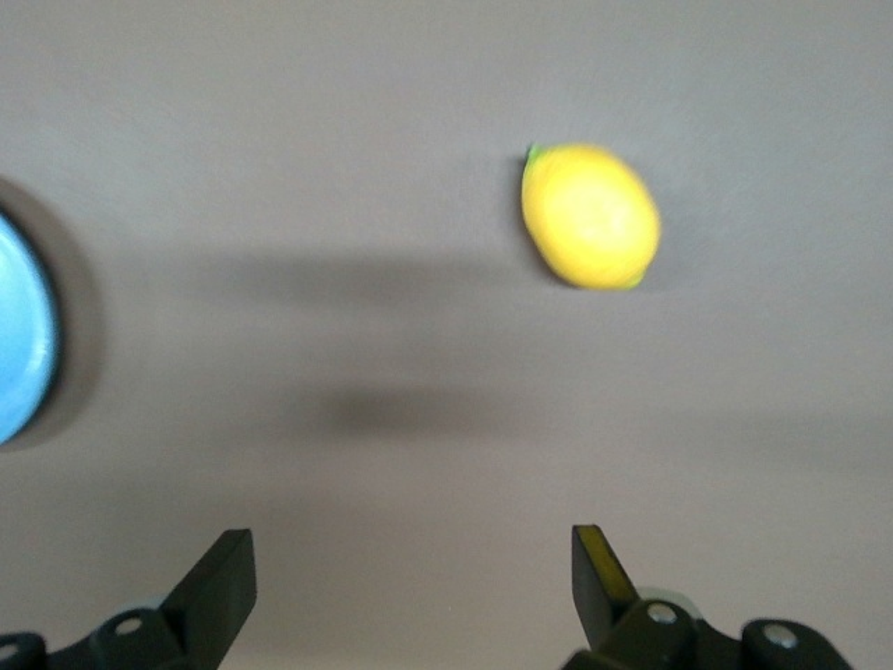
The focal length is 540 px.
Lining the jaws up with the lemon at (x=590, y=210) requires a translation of 0.08 m right and 0.11 m up.
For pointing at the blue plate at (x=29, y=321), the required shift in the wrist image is up.
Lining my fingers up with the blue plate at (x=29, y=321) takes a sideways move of 0.26 m left.
